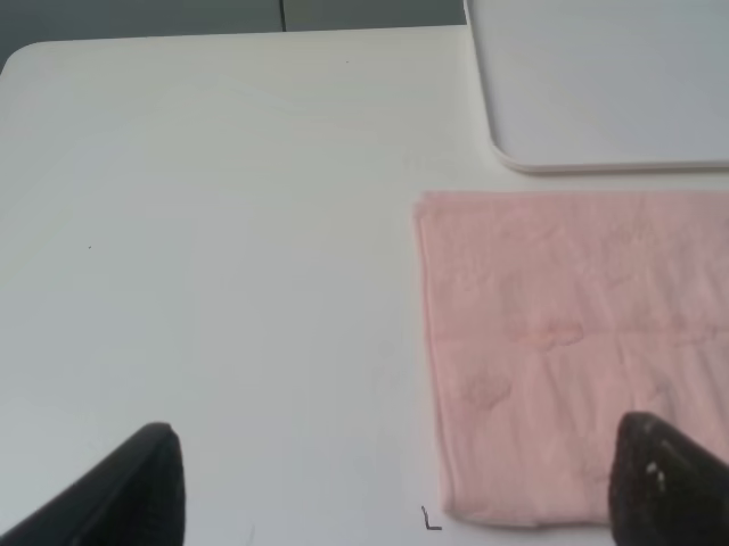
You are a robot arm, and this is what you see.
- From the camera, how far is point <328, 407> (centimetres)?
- about 40.6 centimetres
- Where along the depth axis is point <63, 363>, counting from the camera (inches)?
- about 16.7 inches
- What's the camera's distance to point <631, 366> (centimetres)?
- about 42.5 centimetres
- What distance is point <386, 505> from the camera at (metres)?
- about 0.370 metres
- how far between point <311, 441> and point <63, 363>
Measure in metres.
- about 0.161 metres
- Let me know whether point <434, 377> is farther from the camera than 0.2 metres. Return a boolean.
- true
